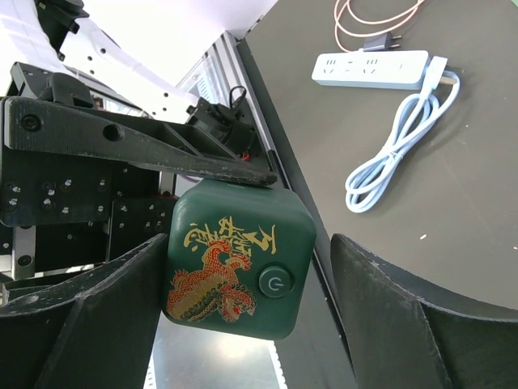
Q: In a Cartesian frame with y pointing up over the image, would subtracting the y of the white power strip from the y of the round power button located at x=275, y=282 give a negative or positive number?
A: Negative.
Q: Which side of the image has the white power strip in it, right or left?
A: Right.
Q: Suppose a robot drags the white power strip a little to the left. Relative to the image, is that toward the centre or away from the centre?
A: Toward the centre.
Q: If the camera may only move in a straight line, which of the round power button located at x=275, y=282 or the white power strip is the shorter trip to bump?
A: The round power button.
